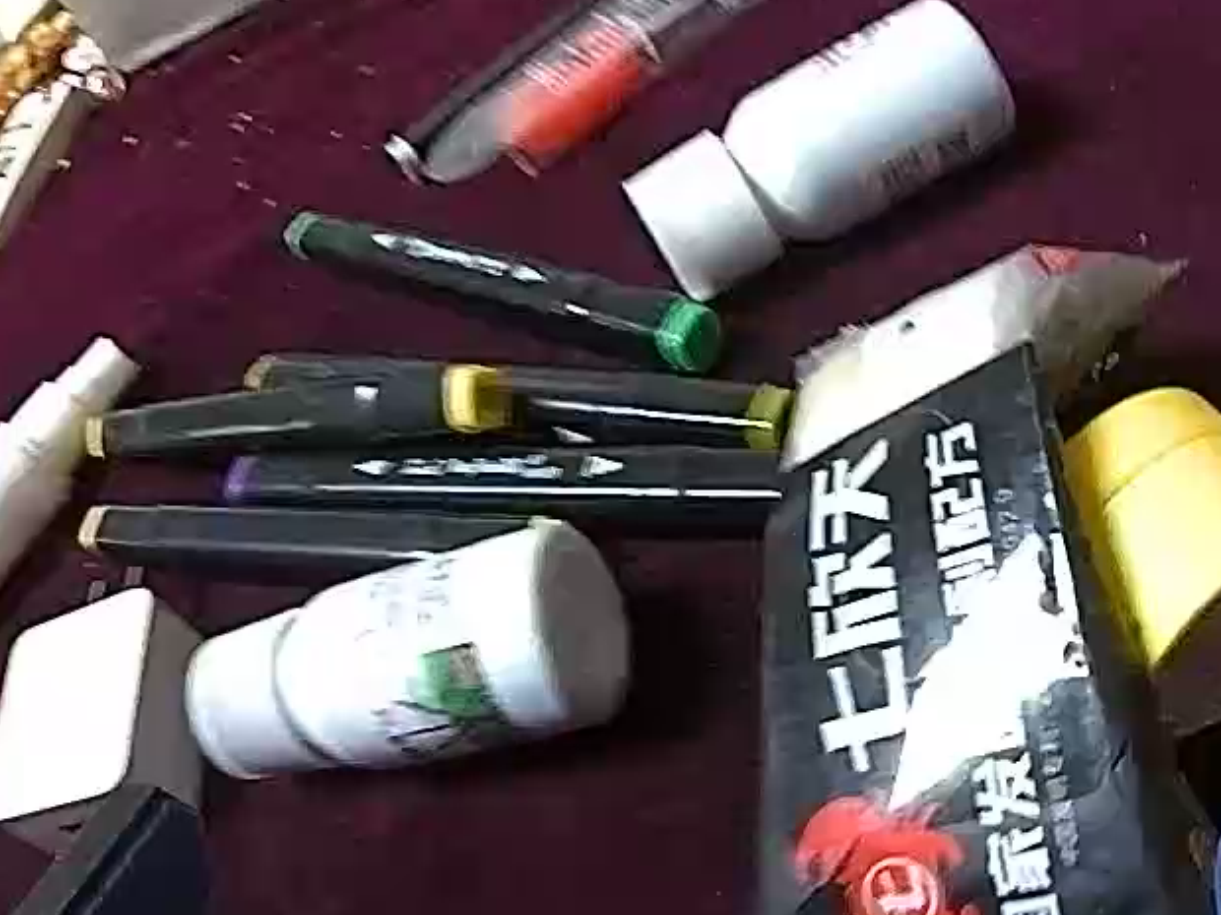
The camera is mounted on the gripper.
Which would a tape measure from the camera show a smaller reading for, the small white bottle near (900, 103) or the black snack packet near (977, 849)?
the black snack packet

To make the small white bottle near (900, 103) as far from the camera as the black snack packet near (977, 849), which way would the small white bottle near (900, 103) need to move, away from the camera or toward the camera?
toward the camera

